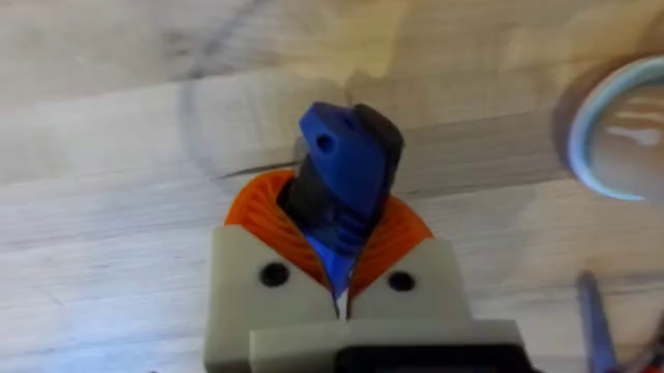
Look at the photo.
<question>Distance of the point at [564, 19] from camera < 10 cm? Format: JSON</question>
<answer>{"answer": false}</answer>
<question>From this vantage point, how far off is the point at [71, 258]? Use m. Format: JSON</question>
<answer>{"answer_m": 0.266}</answer>
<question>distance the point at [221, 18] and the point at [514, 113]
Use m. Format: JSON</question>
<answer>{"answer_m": 0.178}</answer>
